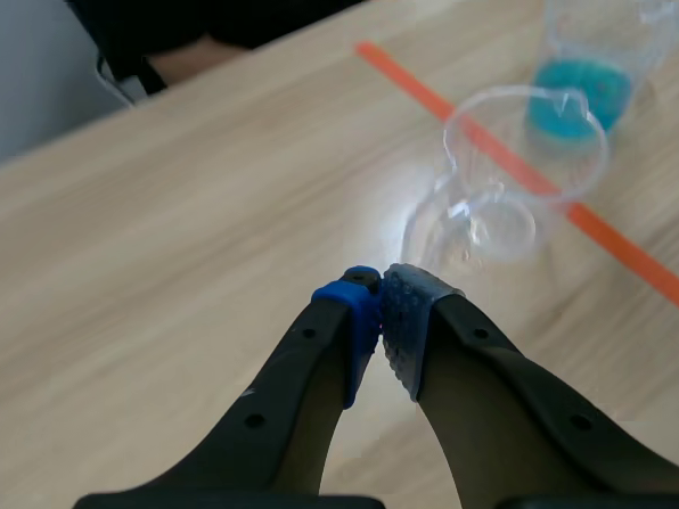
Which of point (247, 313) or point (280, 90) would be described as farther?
point (280, 90)

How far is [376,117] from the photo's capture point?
0.412 meters

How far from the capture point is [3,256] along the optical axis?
0.354 m

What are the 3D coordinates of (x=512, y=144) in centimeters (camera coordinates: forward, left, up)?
(38.2, -14.7, 9.5)

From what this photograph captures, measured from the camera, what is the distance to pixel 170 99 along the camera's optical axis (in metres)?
0.448

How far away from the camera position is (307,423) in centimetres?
6.5

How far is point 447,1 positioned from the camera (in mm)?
511

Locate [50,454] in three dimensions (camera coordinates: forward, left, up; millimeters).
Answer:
(267, 175, -121)

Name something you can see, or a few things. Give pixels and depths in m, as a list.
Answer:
- empty cup (514,189): 0.355 m
- blue cup (582,87): 0.345 m

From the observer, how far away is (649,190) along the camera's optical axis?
0.345 meters

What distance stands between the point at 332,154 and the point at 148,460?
0.878 ft

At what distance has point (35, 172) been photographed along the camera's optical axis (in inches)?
15.93

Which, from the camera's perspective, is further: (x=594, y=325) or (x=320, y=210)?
(x=320, y=210)

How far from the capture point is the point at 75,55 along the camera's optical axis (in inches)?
26.83

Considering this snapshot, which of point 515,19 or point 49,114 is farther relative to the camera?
point 49,114

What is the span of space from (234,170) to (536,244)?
25.1 cm

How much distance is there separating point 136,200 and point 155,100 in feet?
0.431

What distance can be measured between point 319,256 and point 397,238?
60 mm
